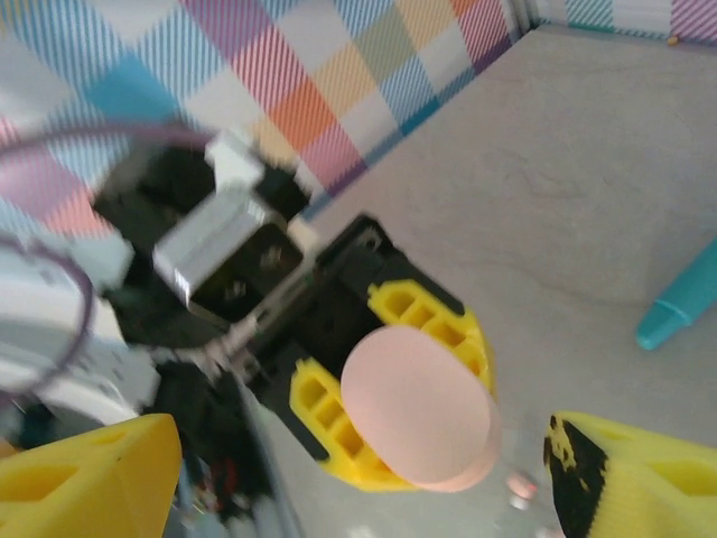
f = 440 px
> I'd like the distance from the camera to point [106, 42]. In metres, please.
It's 0.543 m away.
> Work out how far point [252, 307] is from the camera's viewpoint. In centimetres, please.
About 16.8 cm from the camera.
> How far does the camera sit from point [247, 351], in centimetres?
Close to 19.8 cm.
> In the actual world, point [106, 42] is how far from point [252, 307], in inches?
Around 21.7 in.
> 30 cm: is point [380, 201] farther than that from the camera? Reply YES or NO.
YES
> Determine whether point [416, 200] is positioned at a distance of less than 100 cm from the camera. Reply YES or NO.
YES
